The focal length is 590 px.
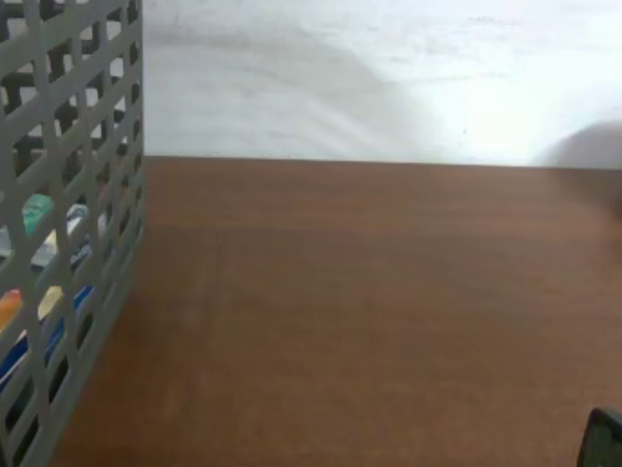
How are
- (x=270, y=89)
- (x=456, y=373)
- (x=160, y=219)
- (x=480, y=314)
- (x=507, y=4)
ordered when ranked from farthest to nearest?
(x=270, y=89)
(x=507, y=4)
(x=160, y=219)
(x=480, y=314)
(x=456, y=373)

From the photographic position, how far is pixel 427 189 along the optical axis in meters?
0.56

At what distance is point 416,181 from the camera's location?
0.57 meters

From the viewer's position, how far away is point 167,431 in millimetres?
307

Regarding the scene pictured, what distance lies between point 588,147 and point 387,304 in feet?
1.13

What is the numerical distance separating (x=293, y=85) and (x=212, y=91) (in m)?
0.08

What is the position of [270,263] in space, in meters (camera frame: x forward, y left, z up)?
(0.450, 0.031, -0.023)

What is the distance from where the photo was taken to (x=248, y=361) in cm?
35.6

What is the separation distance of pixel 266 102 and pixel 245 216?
156 mm

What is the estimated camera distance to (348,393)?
0.34 metres

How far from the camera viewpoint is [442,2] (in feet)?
1.80

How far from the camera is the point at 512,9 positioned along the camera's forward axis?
1.806 feet

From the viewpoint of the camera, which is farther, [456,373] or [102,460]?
[456,373]

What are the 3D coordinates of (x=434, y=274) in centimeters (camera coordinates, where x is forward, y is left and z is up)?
(44.3, -9.3, -3.0)

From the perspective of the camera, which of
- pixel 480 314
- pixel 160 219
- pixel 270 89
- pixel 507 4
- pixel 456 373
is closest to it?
pixel 456 373

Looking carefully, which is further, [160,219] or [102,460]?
[160,219]

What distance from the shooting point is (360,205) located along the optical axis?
53.2 centimetres

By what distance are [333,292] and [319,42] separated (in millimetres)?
276

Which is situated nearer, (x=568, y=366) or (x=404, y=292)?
(x=568, y=366)

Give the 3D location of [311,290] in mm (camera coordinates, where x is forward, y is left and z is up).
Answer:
(421, 0, -41)

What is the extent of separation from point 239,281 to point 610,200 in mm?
361

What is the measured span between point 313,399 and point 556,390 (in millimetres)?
141

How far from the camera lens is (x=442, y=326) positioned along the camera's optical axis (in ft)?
1.27
